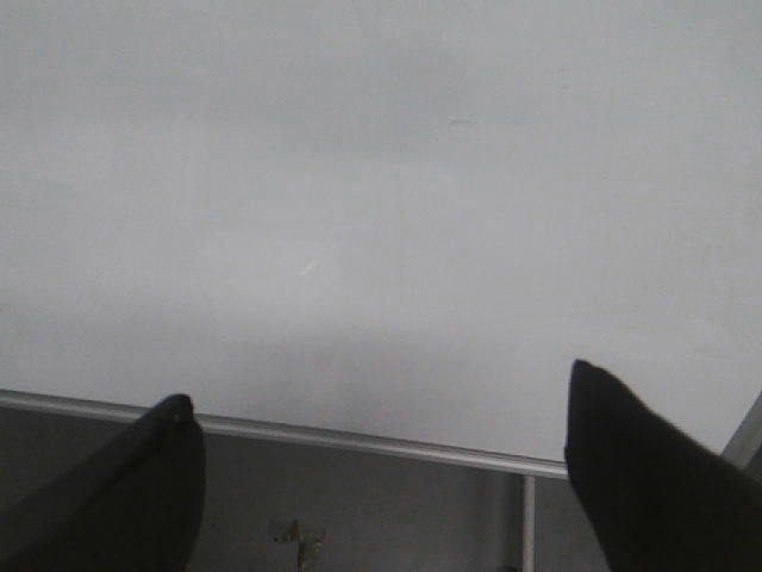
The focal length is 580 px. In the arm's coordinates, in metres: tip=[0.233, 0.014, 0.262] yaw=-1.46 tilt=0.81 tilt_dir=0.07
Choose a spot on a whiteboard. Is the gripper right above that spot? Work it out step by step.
Whiteboard: at (361, 217)
Spot straight below the gripper: (366, 547)
Gap right in the image ~ -0.006 m
Gap up in the image ~ 0.150 m
Image right, in the arm's axes = (cos(yaw), sin(yaw)) = (cos(-1.46), sin(-1.46)) = (0.111, -0.994)
Image up, in the arm's axes = (-sin(yaw), cos(yaw)) = (0.994, 0.111)
Move = gap right * image right + gap up * image up = -0.006 * (0.111, -0.994) + 0.150 * (0.994, 0.111) = (0.148, 0.023) m
Goal = tip + move = (0.233, 0.014) + (0.148, 0.023) = (0.381, 0.037) m
Length of the move = sqrt(0.148**2 + 0.023**2) = 0.150 m
Lined up (within 0.02 m)? 0.150 >= 0.02, so no
